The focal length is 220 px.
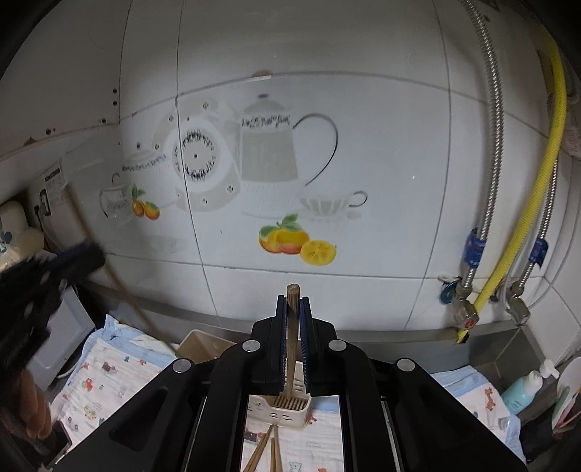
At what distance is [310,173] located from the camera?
0.240 m

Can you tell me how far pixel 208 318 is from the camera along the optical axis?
0.375 metres

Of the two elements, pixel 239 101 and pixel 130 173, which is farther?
pixel 130 173

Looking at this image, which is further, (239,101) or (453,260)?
(453,260)

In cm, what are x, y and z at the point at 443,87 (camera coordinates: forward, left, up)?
(15.7, -17.3, 18.0)

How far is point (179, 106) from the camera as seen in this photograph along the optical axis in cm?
21.9

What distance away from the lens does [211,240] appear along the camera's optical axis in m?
0.306

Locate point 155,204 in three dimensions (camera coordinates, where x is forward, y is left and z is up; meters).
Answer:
(0.294, 0.206, 0.065)

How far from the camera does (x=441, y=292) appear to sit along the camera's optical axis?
278 millimetres

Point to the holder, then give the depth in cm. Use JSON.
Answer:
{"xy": [291, 410], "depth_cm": 23.2}

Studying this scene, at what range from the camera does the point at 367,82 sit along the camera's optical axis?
0.584 feet

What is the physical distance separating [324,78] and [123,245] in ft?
1.431

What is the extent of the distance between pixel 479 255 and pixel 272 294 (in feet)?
0.976

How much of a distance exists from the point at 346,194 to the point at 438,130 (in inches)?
5.40

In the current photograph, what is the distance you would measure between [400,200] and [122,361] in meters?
0.629

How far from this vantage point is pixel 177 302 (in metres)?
0.393

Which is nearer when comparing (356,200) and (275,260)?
(356,200)

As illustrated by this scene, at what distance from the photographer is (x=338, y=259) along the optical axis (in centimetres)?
28.5
